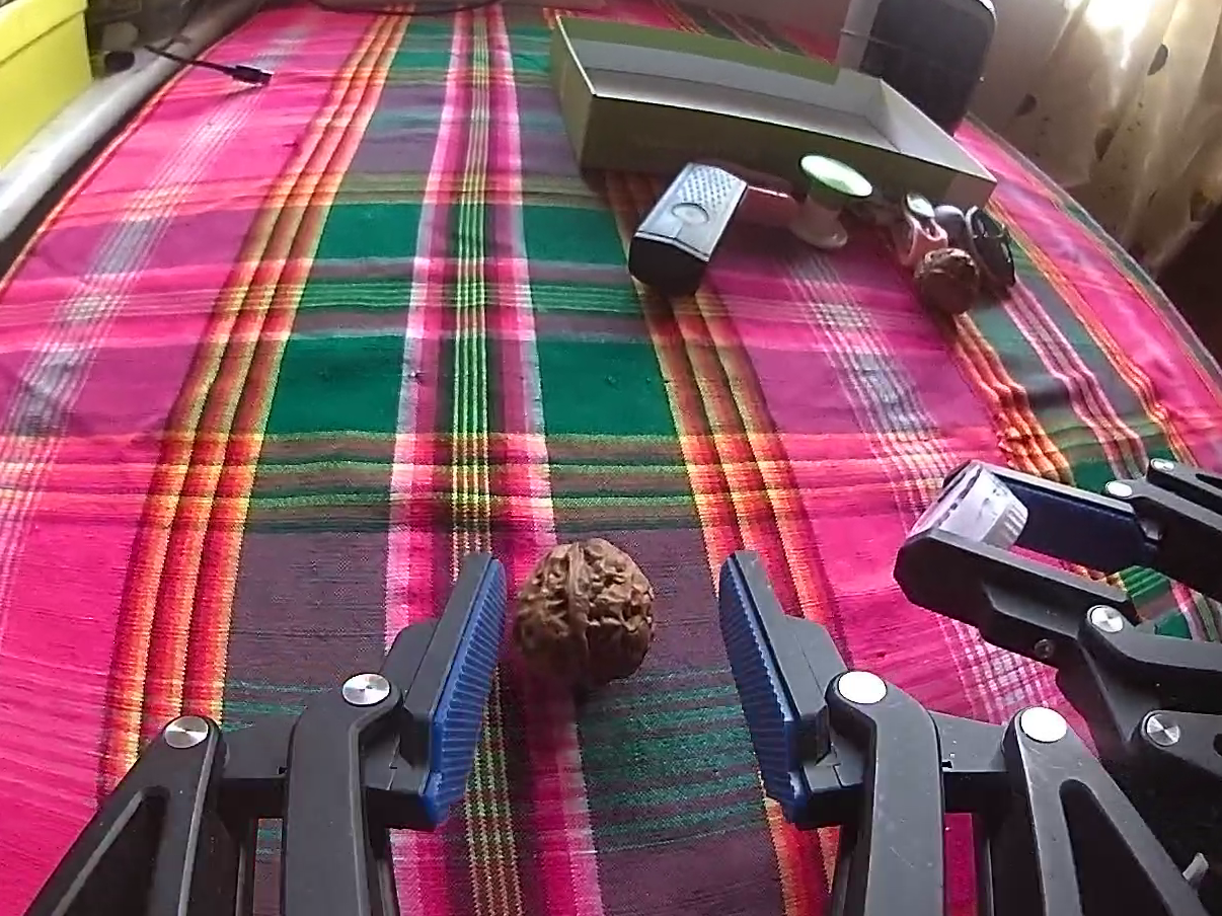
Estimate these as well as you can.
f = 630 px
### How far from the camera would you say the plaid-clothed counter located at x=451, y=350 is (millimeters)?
roughly 178 millimeters

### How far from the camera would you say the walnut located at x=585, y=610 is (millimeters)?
roughly 110 millimeters

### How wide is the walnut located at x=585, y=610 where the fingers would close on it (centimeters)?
roughly 2.7 centimeters

